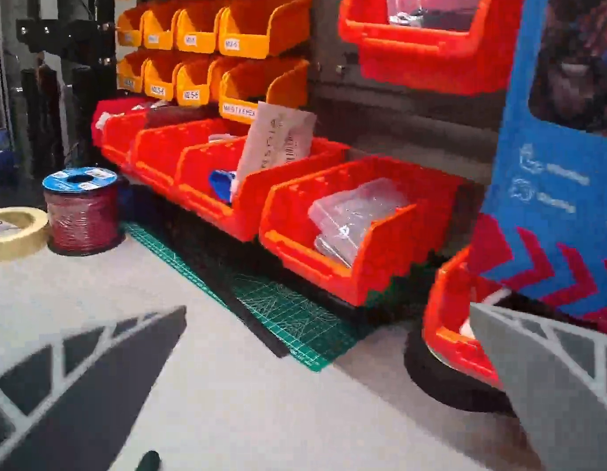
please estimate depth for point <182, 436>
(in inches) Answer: I'd say 12.3 inches.
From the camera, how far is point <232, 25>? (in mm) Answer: Approximately 493 millimetres.
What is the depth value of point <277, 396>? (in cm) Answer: Maybe 35.2 centimetres.
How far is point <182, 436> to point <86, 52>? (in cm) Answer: It comes to 57.2 centimetres.
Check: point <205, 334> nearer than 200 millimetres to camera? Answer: No.
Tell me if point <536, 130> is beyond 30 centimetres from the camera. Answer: No.
